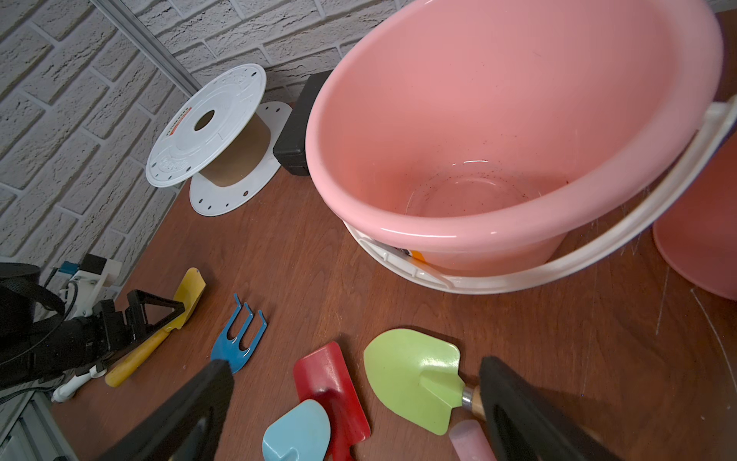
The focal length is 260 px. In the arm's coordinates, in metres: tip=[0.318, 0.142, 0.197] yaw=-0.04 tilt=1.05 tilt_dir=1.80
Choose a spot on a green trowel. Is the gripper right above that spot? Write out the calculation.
Green trowel: pixel (410, 362)
Going straight down, the gripper lands at: (443, 385)
Offset right in the picture ≈ -0.030 m
Offset up in the picture ≈ 0.018 m
Picture right, in the arm's axes = (cos(yaw), sin(yaw)) = (cos(-0.04), sin(-0.04)) = (0.999, -0.040)
Picture up, in the arm's axes = (-sin(yaw), cos(yaw)) = (0.040, 0.999)
Move = offset right × picture right + offset up × picture up = -0.030 × (0.999, -0.040) + 0.018 × (0.040, 0.999) = (-0.029, 0.019) m
Target = tip + move = (0.318, 0.142) + (-0.029, 0.019) = (0.289, 0.161) m
Length of the move = √((-0.029)² + 0.019²) = 0.035 m
Lined up (within 0.02 m)? 0.035 ≥ 0.02, so no
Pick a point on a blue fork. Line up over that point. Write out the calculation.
Blue fork: pixel (226, 349)
Going straight down, the gripper lands at: (443, 385)
Offset right in the picture ≈ -0.300 m
Offset up in the picture ≈ 0.040 m
Picture right, in the arm's axes = (cos(yaw), sin(yaw)) = (cos(-0.04), sin(-0.04)) = (0.999, -0.040)
Picture up, in the arm's axes = (-sin(yaw), cos(yaw)) = (0.040, 0.999)
Move = offset right × picture right + offset up × picture up = -0.300 × (0.999, -0.040) + 0.040 × (0.040, 0.999) = (-0.298, 0.052) m
Target = tip + move = (0.318, 0.142) + (-0.298, 0.052) = (0.020, 0.194) m
Length of the move = √((-0.298)² + 0.052²) = 0.303 m
Lined up to begin with (within 0.02 m)? 0.303 ≥ 0.02, so no
